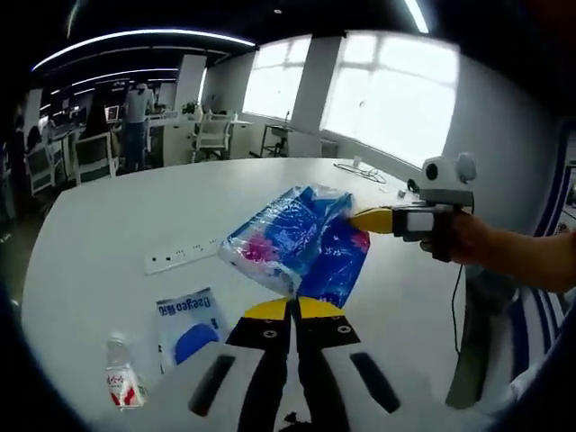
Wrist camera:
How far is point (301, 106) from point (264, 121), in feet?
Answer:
3.3 ft.
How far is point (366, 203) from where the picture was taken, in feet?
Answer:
2.7 ft.
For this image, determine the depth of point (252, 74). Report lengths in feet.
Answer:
11.5 ft.
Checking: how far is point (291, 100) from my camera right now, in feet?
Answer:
9.7 ft.
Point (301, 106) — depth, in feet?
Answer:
9.0 ft.
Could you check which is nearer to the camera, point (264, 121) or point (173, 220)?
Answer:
Point (173, 220).
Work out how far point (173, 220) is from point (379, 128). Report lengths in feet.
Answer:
8.0 ft.
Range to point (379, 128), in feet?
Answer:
6.8 ft.
